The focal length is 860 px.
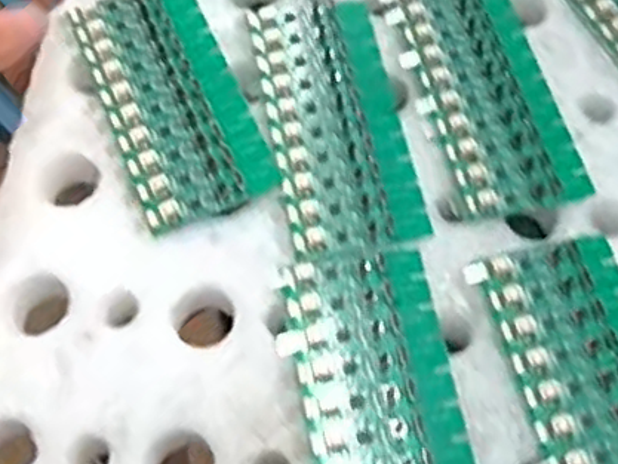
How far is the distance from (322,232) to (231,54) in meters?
0.110

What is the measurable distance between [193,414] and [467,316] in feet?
0.394

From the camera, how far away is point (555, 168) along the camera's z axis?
390 millimetres

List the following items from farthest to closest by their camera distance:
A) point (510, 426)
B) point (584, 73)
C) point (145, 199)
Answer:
point (584, 73)
point (145, 199)
point (510, 426)

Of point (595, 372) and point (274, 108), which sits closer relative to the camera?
point (595, 372)

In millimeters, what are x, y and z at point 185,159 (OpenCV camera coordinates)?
(-56, -33, 391)

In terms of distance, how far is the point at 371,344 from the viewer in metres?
0.352

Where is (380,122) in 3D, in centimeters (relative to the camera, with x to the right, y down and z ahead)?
(3.4, -5.3, 40.7)

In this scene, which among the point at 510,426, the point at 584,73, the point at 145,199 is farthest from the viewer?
the point at 584,73

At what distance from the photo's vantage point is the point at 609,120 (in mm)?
408

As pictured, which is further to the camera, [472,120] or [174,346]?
[472,120]

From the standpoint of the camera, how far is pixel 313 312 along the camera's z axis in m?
0.357

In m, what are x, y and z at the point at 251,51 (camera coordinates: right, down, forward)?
(-0.028, -0.089, 0.420)

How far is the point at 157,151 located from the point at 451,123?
13.7 centimetres

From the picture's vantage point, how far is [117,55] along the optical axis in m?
0.417

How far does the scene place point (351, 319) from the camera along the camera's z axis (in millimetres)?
357

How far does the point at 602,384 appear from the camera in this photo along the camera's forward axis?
1.131ft

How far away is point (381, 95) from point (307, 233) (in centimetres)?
8.7

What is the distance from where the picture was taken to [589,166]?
39.6 cm

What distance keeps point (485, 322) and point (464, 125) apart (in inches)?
3.79

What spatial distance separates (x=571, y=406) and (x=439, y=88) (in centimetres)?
15.9

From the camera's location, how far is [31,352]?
35.9 centimetres

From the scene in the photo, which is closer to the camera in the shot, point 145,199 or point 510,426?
point 510,426
